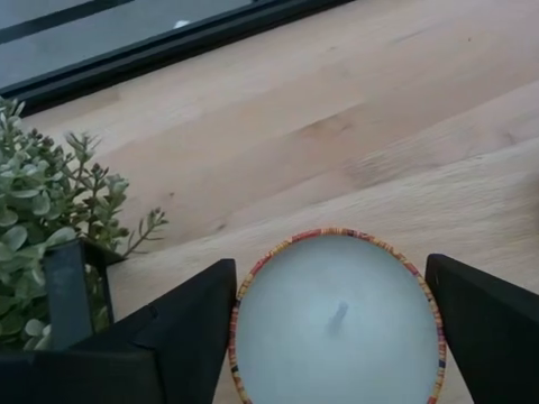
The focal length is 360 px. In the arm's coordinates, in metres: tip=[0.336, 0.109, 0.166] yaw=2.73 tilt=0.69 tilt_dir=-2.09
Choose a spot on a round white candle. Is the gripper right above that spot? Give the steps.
Round white candle: pixel (336, 320)
Spot straight below the gripper: (328, 269)
Error right in the image ≈ 0.001 m
Error up in the image ≈ -0.015 m
Image right, in the arm's axes = (cos(yaw), sin(yaw)) = (cos(2.73), sin(2.73)) = (-0.916, 0.400)
Image up, in the arm's axes = (-sin(yaw), cos(yaw)) = (-0.400, -0.916)
Move = error right · image right + error up · image up = 0.001 · (-0.916, 0.400) + (-0.015) · (-0.400, -0.916) = (0.005, 0.014) m
Target = tip + move = (0.336, 0.109) + (0.005, 0.014) = (0.341, 0.123) m
Length of the move = √(0.005² + 0.014²) = 0.015 m
Lined up (within 0.02 m)? 0.015 < 0.02, so yes
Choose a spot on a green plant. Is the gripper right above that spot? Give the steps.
Green plant: pixel (0, 226)
Spot straight below the gripper: (328, 269)
Error right in the image ≈ -0.104 m
Error up in the image ≈ 0.013 m
Image right, in the arm's axes = (cos(yaw), sin(yaw)) = (cos(2.73), sin(2.73)) = (-0.916, 0.400)
Image up, in the arm's axes = (-sin(yaw), cos(yaw)) = (-0.400, -0.916)
Move = error right · image right + error up · image up = -0.104 · (-0.916, 0.400) + 0.013 · (-0.400, -0.916) = (0.090, -0.054) m
Target = tip + move = (0.336, 0.109) + (0.090, -0.054) = (0.426, 0.055) m
Length of the move = √(0.090² + (-0.054)²) = 0.105 m
Lined up (within 0.02 m)? 0.105 ≥ 0.02, so no
